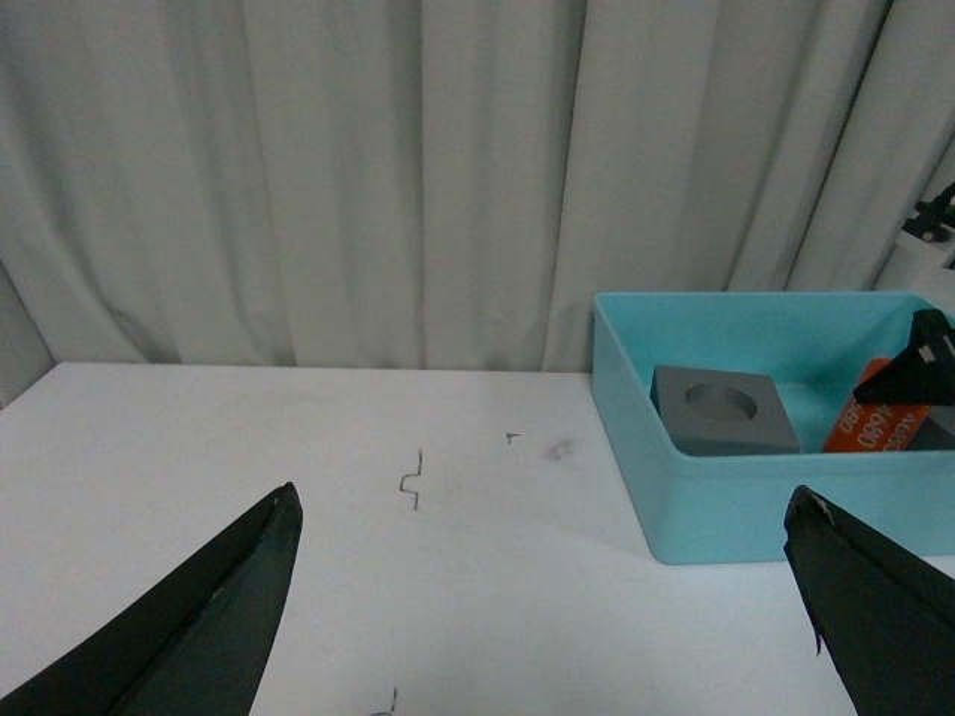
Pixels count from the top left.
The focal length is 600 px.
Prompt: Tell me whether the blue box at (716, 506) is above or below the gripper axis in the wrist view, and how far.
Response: You need 194 mm down.

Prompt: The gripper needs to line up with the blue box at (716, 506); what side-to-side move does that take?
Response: Maybe 143 mm to the right.

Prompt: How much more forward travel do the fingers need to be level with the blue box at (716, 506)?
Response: Roughly 203 mm.

